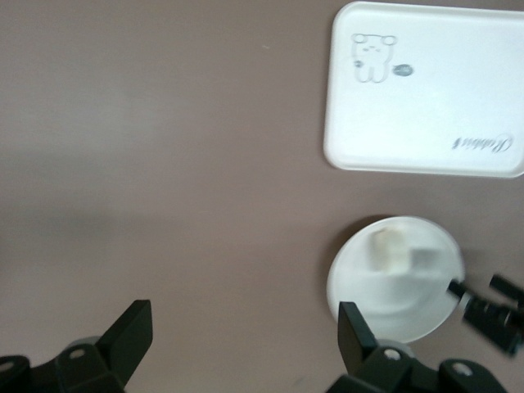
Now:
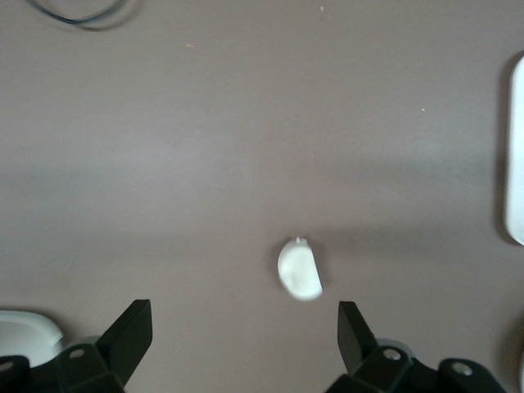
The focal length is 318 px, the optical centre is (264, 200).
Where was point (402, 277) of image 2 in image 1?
[244, 192]
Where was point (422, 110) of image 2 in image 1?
[263, 50]
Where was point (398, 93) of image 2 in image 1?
[243, 34]
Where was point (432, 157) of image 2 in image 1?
[270, 91]
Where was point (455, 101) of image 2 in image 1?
[290, 45]
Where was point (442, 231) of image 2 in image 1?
[277, 155]
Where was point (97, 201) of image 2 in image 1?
out of view
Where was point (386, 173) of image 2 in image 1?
[231, 102]
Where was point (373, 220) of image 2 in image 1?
[221, 142]
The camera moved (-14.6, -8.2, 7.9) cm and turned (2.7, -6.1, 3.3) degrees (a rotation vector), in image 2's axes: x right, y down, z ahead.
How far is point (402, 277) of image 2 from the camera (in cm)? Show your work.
Same point in image 1: (244, 192)
Lens distortion: small
Corrected for the turn = (244, 192) rotated by (-2.7, 6.1, -3.3) degrees = (278, 207)
Shift in x = 278 − 402 = -124 px
Pixels from centre = 278 − 264 = 14 px
Depth = (focal length × move right − pixels from centre × move ahead) / shift = (318 × (-14.6) − 14 × 7.9) / (-124) = (-4642.8 − 110.6) / (-124) = -4753.4 / (-124) = 38.3 cm
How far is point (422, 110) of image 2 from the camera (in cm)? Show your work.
Same point in image 1: (263, 50)
Lens distortion: small
Corrected for the turn = (263, 50) rotated by (-2.7, 6.1, -3.3) degrees = (289, 67)
Shift in x = 289 − 422 = -133 px
Pixels from centre = 289 − 264 = 25 px
Depth = (focal length × move right − pixels from centre × move ahead) / shift = (318 × (-14.6) − 25 × 7.9) / (-133) = (-4642.8 − 197.5) / (-133) = -4840.3 / (-133) = 36.4 cm
